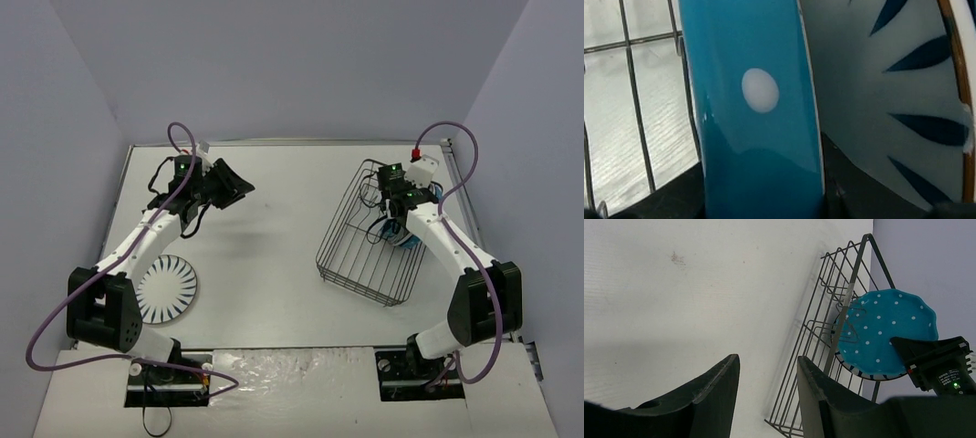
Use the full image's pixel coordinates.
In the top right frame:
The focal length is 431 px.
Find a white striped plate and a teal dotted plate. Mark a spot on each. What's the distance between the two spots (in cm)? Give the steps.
White striped plate: at (889, 38), depth ~ 14.2 cm
Teal dotted plate: at (748, 82), depth ~ 8.3 cm
Gap across the image ~ 4.5 cm
Depth gap = 14.2 - 8.3 = 5.9 cm
Distance = sqrt(gap across the image**2 + depth gap**2) = sqrt(4.5**2 + 5.9**2) = 7.4 cm
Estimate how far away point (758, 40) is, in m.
0.086
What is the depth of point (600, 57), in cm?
29.3
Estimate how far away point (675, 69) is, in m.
0.297
